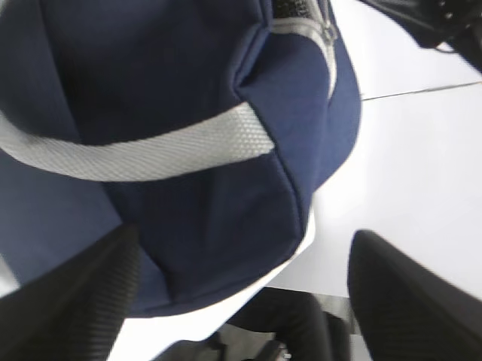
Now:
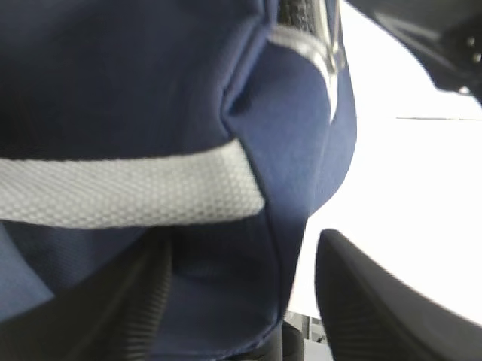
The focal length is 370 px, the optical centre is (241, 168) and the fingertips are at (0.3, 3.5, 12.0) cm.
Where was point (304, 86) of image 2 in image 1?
[304, 57]
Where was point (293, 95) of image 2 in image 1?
[294, 66]
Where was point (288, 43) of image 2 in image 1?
[289, 30]
